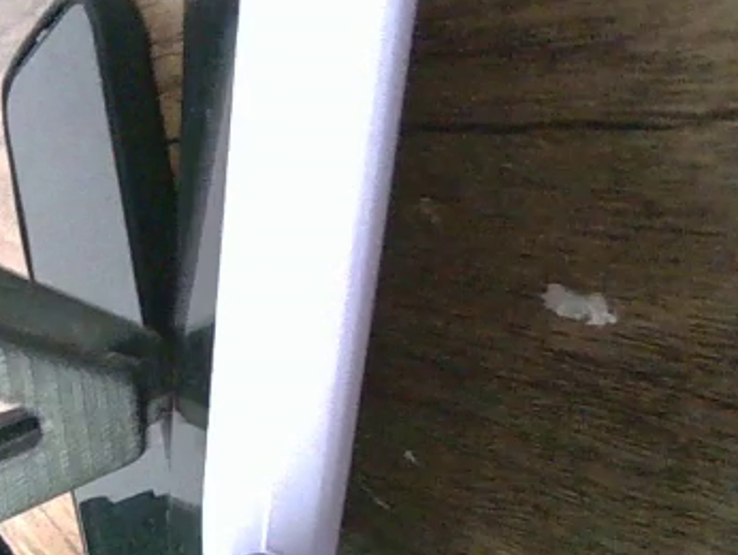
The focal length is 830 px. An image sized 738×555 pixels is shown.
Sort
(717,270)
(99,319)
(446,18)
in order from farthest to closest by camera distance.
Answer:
(99,319) > (446,18) > (717,270)

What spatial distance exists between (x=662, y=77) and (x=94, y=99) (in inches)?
4.73

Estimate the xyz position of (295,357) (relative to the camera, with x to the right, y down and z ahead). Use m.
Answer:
(-0.006, 0.006, 0.064)

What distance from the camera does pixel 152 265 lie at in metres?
0.167

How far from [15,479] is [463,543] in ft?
0.226

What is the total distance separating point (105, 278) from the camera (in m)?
0.180

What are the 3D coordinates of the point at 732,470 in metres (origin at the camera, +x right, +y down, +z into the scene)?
(0.036, 0.019, 0.086)

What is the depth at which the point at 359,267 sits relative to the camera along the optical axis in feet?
0.209

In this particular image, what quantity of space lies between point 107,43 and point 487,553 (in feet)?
0.398

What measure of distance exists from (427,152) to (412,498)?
0.051 m

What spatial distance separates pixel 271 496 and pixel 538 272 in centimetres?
4.8

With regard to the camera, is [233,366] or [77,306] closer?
[233,366]

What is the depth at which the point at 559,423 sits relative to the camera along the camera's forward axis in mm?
102

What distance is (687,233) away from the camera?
3.45 inches

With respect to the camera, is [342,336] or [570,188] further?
[570,188]

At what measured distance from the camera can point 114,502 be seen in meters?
0.194

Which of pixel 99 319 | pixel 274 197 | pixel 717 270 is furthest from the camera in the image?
pixel 99 319

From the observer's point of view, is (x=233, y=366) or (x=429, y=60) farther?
(x=429, y=60)

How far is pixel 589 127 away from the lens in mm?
95

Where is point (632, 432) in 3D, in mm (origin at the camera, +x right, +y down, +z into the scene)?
(28, 17, 95)

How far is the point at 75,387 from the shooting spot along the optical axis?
0.121 metres

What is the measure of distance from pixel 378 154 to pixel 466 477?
0.216ft

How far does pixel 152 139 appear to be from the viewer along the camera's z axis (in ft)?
0.557
